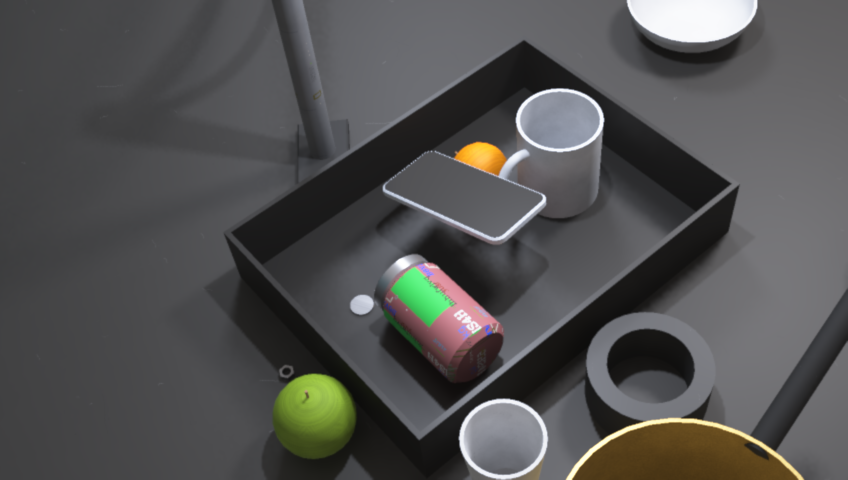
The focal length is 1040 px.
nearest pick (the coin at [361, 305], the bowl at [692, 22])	The coin
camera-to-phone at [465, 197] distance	100.2 cm
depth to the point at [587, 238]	105.6 cm
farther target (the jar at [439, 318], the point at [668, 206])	The point at [668, 206]
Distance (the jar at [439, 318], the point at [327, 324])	14.0 cm
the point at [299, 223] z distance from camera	107.0 cm
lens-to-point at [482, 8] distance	129.2 cm
